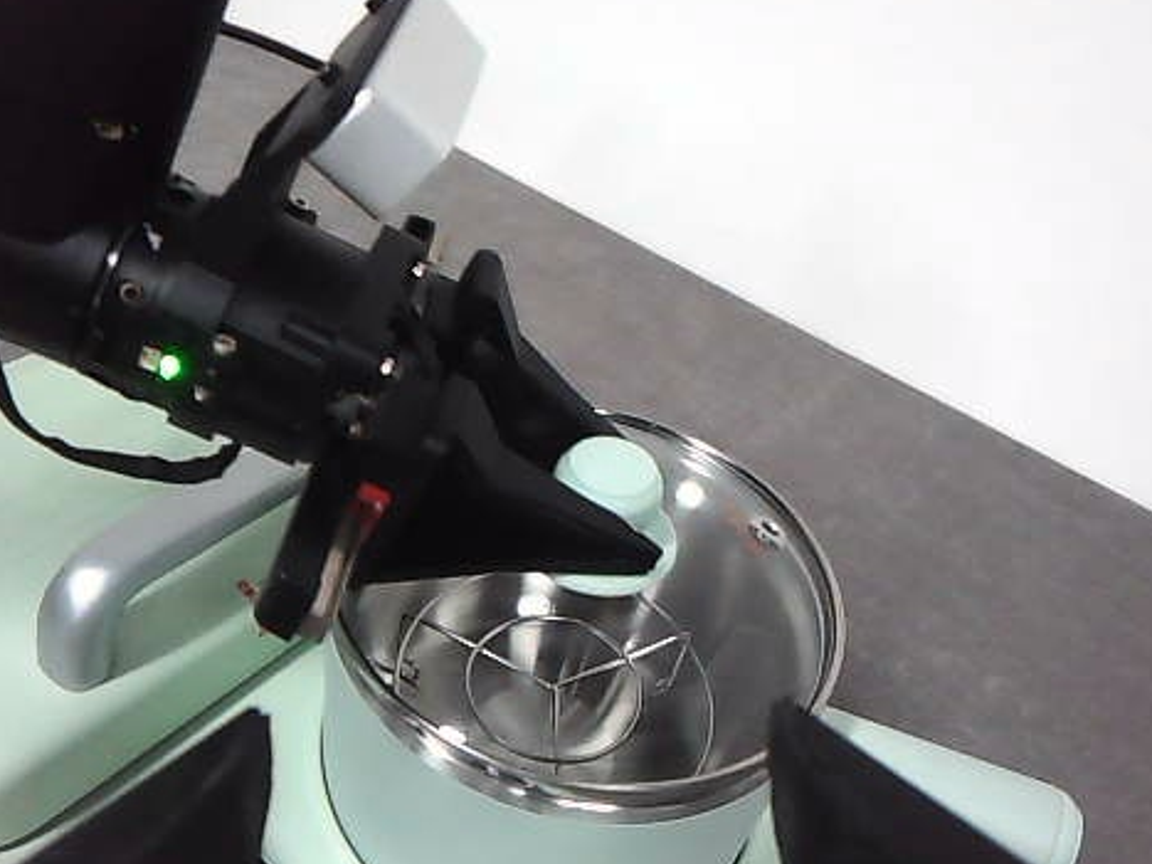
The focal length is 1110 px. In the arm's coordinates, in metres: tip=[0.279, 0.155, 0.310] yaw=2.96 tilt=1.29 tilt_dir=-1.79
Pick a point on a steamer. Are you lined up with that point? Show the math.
Steamer: at (499, 835)
Spot straight below the gripper: below the image
Gap right in the image ≈ 0.014 m
Gap up in the image ≈ 0.098 m
Image right, in the arm's axes = (cos(yaw), sin(yaw)) = (cos(2.96), sin(2.96)) = (-0.984, 0.181)
Image up, in the arm's axes = (-sin(yaw), cos(yaw)) = (-0.181, -0.984)
Move = gap right · image right + gap up · image up = 0.014 · (-0.984, 0.181) + 0.098 · (-0.181, -0.984) = (-0.032, -0.094) m
New position = tip + move = (0.279, 0.155) + (-0.032, -0.094) = (0.247, 0.061) m
Distance to move = √((-0.032)² + (-0.094)²) = 0.099 m
Lined up (within 0.02 m)? 0.099 ≥ 0.02, so no
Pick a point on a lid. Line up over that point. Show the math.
Lid: at (788, 534)
Spot straight below the gripper: below the image
Gap right in the image ≈ 0.103 m
Gap up in the image ≈ 0.195 m
Image right, in the arm's axes = (cos(yaw), sin(yaw)) = (cos(2.96), sin(2.96)) = (-0.984, 0.181)
Image up, in the arm's axes = (-sin(yaw), cos(yaw)) = (-0.181, -0.984)
Move = gap right · image right + gap up · image up = 0.103 · (-0.984, 0.181) + 0.195 · (-0.181, -0.984) = (-0.137, -0.173) m
New position = tip + move = (0.279, 0.155) + (-0.137, -0.173) = (0.142, -0.018) m
Distance to move = √((-0.137)² + (-0.173)²) = 0.221 m
Lined up already (within 0.02 m)? 0.221 ≥ 0.02, so no
